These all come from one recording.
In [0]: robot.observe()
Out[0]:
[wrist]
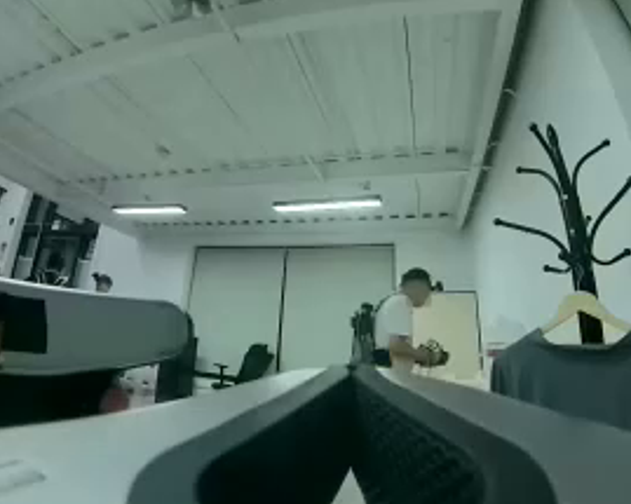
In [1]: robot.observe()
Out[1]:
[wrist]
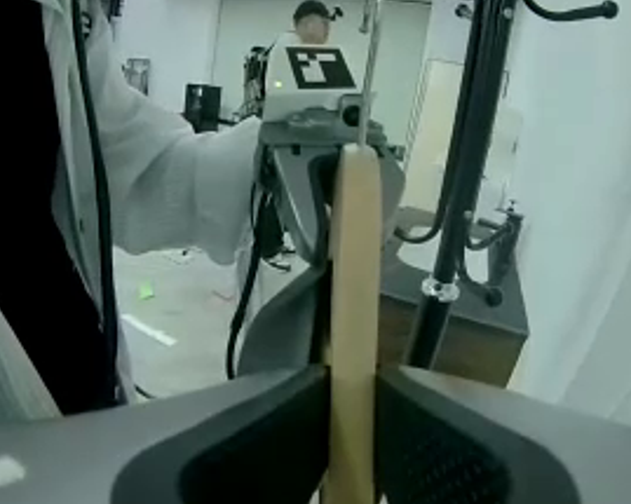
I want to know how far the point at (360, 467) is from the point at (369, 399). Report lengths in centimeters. approximately 2 cm
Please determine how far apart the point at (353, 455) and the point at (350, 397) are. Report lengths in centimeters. approximately 2 cm
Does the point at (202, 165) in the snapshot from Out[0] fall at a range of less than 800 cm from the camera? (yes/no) yes
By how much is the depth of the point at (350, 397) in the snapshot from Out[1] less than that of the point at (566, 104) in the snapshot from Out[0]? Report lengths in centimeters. 118 cm
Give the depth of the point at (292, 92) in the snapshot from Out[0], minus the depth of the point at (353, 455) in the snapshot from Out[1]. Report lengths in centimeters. 255 cm
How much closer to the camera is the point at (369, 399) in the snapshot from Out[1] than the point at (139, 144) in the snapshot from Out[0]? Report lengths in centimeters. 353 cm
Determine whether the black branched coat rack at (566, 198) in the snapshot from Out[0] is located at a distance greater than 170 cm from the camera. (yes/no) no
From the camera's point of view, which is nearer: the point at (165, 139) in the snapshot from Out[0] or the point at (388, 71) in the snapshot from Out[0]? the point at (388, 71) in the snapshot from Out[0]
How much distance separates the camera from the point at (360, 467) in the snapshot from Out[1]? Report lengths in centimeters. approximately 11 cm
